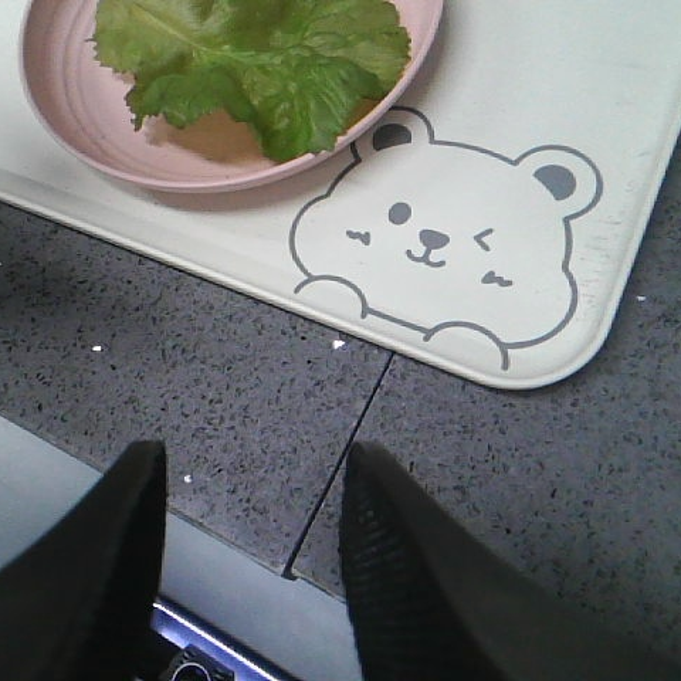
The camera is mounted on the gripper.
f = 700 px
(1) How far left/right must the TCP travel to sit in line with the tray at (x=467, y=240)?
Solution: 85 mm to the right
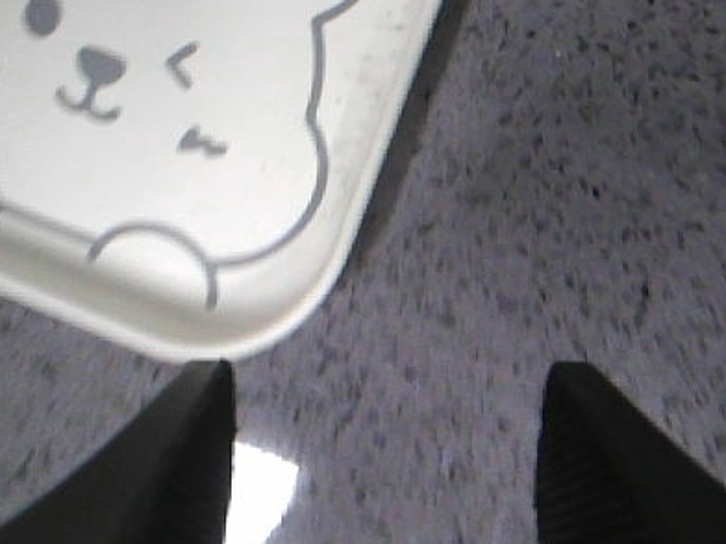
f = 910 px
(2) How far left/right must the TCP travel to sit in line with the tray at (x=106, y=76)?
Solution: 63 mm to the left
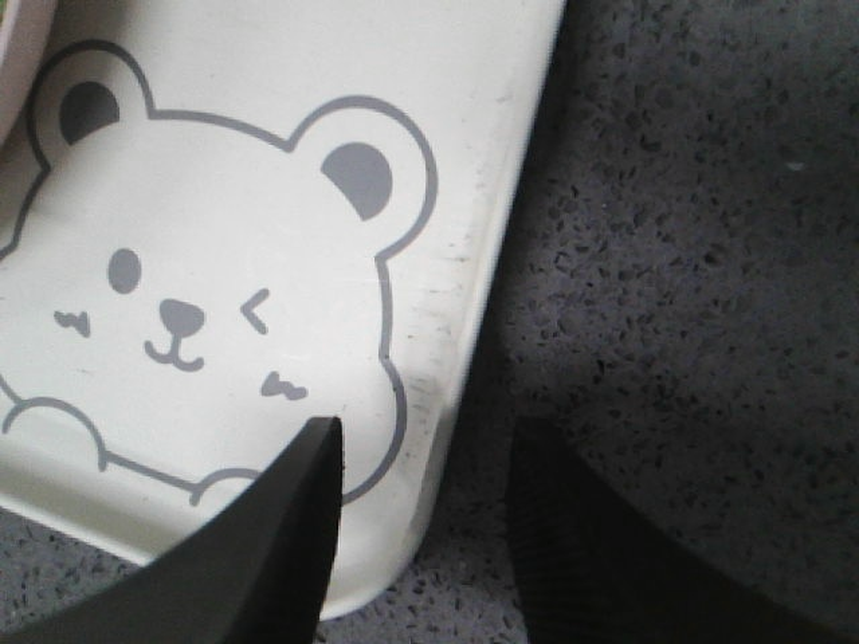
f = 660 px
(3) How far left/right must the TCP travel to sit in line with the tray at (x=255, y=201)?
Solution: 39 mm to the left
